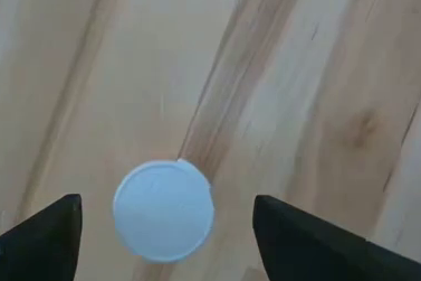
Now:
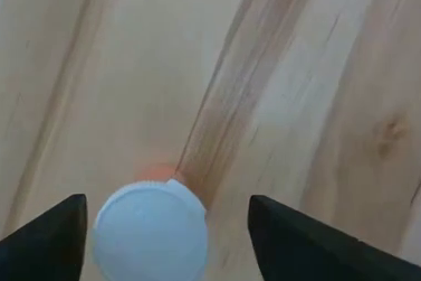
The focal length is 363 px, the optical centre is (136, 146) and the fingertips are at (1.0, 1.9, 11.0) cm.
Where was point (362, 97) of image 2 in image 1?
[339, 97]
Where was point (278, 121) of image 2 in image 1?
[267, 117]
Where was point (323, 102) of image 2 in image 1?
[306, 100]
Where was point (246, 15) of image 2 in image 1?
[237, 23]
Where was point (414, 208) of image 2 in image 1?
[386, 195]
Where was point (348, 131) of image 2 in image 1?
[328, 126]
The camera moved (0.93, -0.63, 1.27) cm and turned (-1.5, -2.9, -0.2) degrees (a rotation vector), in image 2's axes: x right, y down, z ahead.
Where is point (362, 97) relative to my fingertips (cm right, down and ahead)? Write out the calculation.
Same point in image 1: (339, 97)
Lens distortion: small
Corrected for the turn = (339, 97) rotated by (1.5, 2.9, 0.2) degrees = (365, 86)
Parallax in y = 86 - 97 = -11 px
Pixels from centre = 86 - 146 = -60 px
Depth = (focal length * move down - pixels from centre * move ahead) / parallax = (363 * (-0.63) - (-60) * 1.27) / (-11) = (-228.69 - (-76.2)) / (-11) = -152.49 / (-11) = 13.9 cm
Right of the camera = (x - centre x) * depth / focal length = (362 - 136) * 13.9 / 363 = 8.7 cm
Down from the camera = (y - centre y) * depth / focal length = (97 - 146) * 13.9 / 363 = -1.9 cm
From the fingertips = (right, down, depth) - fingertips = (8.7, -1.9, 13.9) - (1.0, 1.9, 11.0) = (7.7, -3.8, 2.9) cm
Would closing now pinch that exact spot? no
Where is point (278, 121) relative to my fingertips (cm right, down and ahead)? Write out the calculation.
Same point in image 1: (267, 117)
Lens distortion: small
Corrected for the turn = (267, 117) rotated by (1.5, 2.9, 0.2) degrees = (289, 107)
Parallax in y = 107 - 121 = -14 px
Pixels from centre = 107 - 146 = -39 px
Depth = (focal length * move down - pixels from centre * move ahead) / parallax = (363 * (-0.63) - (-39) * 1.27) / (-14) = (-228.69 - (-49.53)) / (-14) = -179.16 / (-14) = 12.8 cm
Right of the camera = (x - centre x) * depth / focal length = (278 - 136) * 12.8 / 363 = 5.0 cm
Down from the camera = (y - centre y) * depth / focal length = (121 - 146) * 12.8 / 363 = -0.9 cm
From the fingertips = (right, down, depth) - fingertips = (5.0, -0.9, 12.8) - (1.0, 1.9, 11.0) = (4.0, -2.8, 1.8) cm
Would closing now pinch that exact spot? no
